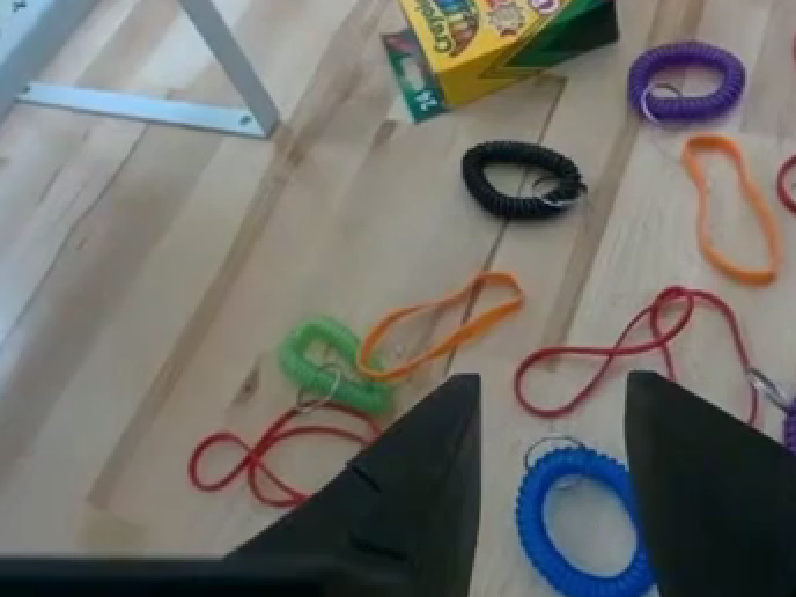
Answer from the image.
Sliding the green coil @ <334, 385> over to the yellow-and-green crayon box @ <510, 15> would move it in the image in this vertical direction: up.
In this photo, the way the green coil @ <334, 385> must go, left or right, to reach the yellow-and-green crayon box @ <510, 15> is right.
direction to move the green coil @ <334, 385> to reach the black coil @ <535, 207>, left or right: right
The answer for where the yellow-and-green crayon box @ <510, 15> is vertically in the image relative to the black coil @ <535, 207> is up.
